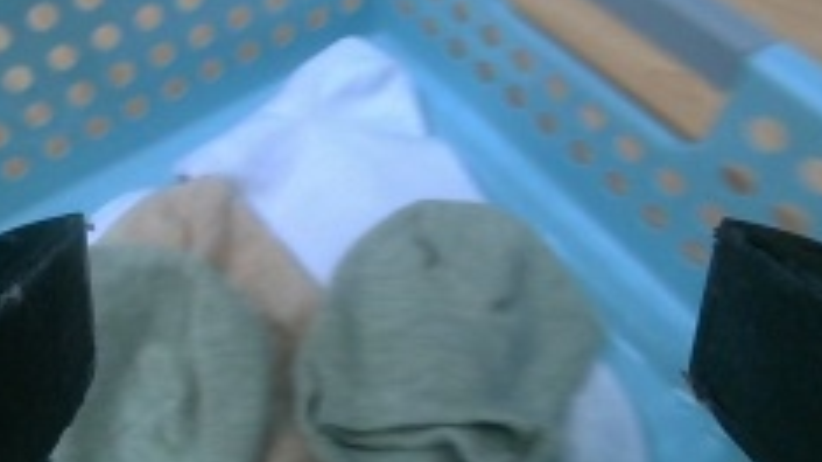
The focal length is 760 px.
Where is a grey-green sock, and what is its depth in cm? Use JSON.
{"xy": [456, 337], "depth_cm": 18.6}
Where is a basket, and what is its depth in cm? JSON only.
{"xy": [15, 106], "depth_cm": 23.8}
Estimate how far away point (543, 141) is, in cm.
24.7
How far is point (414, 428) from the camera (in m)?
0.17
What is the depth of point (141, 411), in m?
0.19
